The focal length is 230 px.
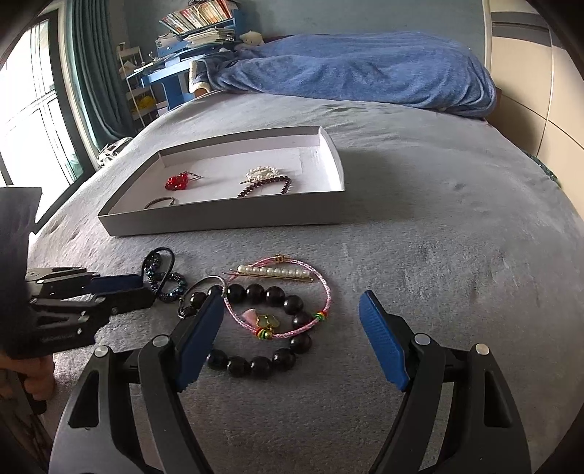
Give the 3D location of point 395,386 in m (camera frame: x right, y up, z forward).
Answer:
(0.065, -0.090, 0.104)

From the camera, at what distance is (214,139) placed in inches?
13.04

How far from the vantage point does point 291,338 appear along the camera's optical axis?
13.3 cm

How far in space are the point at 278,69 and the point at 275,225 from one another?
92.8 centimetres

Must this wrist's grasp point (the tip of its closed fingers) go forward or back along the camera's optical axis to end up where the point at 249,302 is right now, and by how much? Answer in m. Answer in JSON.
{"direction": "forward", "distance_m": 0.031}

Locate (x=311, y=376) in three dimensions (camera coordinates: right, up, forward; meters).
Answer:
(0.013, -0.083, 0.118)

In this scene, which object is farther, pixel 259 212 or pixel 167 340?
pixel 259 212

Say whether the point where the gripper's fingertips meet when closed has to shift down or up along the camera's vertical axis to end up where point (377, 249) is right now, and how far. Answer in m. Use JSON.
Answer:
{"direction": "up", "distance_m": 0.027}

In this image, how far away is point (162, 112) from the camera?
5.098ft

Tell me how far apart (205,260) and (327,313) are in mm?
116

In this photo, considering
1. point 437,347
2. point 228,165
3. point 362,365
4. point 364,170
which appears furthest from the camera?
point 228,165

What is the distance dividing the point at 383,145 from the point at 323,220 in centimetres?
24.6

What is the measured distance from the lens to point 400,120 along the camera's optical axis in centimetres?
47.4

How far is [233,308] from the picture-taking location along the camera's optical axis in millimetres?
157

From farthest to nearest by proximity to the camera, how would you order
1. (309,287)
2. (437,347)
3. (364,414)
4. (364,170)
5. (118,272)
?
(364,170) → (118,272) → (309,287) → (364,414) → (437,347)

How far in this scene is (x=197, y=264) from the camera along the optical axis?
0.19 metres

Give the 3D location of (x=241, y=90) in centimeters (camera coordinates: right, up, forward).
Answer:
(-21.6, 67.7, 84.7)

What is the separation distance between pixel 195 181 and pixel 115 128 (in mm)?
1939

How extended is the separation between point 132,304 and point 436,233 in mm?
281

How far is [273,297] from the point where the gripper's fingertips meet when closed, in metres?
0.03

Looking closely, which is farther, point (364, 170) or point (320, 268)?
point (364, 170)

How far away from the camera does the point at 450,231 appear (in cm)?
19.2

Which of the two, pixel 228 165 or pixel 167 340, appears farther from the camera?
pixel 228 165

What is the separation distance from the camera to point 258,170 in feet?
0.94

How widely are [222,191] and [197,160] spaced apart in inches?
5.41

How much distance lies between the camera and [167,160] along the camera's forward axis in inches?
13.72

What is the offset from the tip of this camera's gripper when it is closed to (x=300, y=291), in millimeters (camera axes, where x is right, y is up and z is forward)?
(7, -3, 36)
